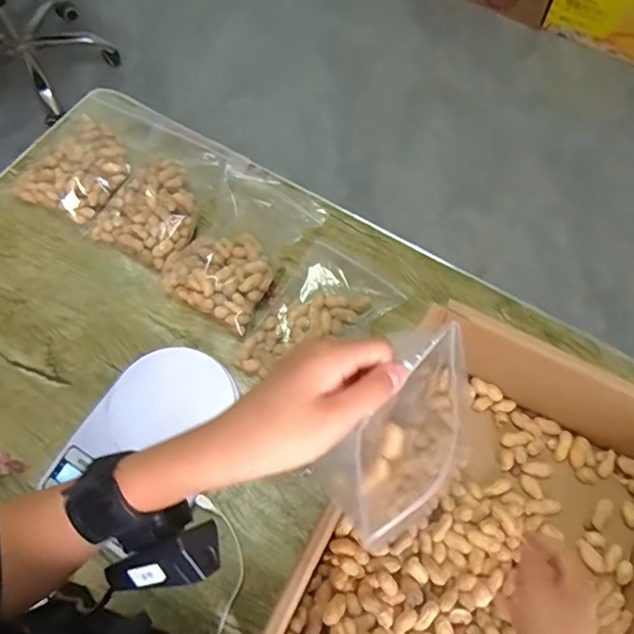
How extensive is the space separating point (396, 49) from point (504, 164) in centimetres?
50.0

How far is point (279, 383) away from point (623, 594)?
0.472 m

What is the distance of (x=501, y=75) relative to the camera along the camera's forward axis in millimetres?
1826

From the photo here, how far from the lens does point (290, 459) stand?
29.3cm

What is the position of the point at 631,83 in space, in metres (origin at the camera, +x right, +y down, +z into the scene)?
(1.082, -0.804, 1.902)

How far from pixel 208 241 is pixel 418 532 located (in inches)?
16.68

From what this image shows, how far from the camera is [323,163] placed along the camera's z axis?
1.672 m

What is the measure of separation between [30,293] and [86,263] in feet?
0.261

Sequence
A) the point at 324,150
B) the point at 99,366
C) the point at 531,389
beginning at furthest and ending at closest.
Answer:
the point at 324,150 → the point at 99,366 → the point at 531,389

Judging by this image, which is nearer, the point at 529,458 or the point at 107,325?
the point at 529,458

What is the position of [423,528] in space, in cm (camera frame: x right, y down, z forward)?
(11.0, 21.7, 56.8)

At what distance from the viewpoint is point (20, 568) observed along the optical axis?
0.316 m

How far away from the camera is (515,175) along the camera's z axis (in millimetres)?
1746

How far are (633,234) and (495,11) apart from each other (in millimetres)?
988

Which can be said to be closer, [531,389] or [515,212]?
[531,389]

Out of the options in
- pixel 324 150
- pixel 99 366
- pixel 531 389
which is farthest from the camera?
pixel 324 150

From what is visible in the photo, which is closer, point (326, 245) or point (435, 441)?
point (435, 441)

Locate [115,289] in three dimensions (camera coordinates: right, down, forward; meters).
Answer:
(-0.260, -0.036, 0.714)

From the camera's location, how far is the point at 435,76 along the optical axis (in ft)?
5.718

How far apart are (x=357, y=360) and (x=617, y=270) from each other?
158.7cm

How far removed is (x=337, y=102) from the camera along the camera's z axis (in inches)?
67.01

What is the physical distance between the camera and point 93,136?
80.4 centimetres

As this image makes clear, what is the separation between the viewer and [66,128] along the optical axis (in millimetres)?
820
